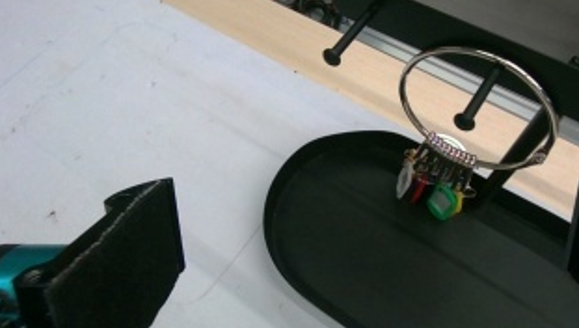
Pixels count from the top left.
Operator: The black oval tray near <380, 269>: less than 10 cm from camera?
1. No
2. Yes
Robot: 1
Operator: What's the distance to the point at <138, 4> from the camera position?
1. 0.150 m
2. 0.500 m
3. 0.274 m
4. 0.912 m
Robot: 2
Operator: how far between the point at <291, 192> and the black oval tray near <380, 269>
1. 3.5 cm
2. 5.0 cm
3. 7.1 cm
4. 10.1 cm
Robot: 4
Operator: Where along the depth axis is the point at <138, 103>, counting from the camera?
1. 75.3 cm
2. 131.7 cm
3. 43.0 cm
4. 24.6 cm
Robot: 3
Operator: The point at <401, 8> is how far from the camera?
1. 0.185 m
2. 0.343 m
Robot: 1
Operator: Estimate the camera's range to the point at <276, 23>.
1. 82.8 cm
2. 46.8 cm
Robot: 2
